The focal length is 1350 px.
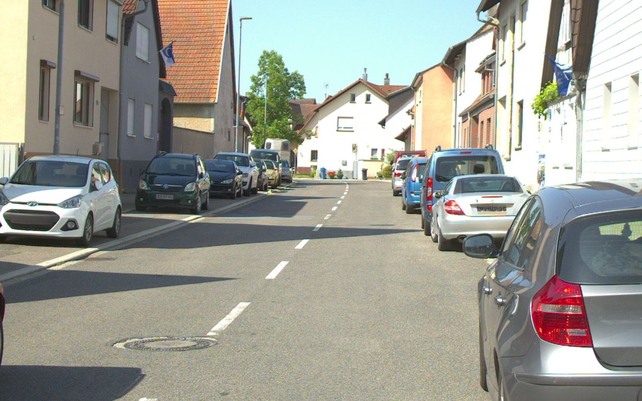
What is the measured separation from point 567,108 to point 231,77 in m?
45.8

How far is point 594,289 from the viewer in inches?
225

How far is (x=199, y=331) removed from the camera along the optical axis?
40.3 feet

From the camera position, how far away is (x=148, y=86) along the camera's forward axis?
49.8 m

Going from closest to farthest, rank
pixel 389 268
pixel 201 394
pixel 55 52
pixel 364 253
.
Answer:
1. pixel 201 394
2. pixel 389 268
3. pixel 364 253
4. pixel 55 52

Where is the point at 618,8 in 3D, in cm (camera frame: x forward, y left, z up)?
(2433, -537, 345)

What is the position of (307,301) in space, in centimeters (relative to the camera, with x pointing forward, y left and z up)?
(1505, 14, -112)

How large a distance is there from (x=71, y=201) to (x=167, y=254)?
1929mm

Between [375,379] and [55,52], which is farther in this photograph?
[55,52]

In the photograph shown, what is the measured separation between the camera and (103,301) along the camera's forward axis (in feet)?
48.4

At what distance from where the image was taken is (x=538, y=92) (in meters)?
37.3

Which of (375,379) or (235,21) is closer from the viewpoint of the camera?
(375,379)

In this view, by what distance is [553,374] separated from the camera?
5.76m

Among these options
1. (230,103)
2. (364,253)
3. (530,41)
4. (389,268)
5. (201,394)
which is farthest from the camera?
(230,103)

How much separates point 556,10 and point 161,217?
1258 centimetres

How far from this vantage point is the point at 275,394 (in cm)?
904

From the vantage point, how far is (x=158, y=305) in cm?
1444

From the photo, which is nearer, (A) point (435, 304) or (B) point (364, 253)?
(A) point (435, 304)

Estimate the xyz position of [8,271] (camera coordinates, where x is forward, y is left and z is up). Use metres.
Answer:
(9.33, 2.15, -0.49)

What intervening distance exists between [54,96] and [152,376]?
27.2m

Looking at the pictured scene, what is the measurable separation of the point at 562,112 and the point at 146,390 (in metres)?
24.6

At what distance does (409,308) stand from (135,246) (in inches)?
412

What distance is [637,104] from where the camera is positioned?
2224 cm
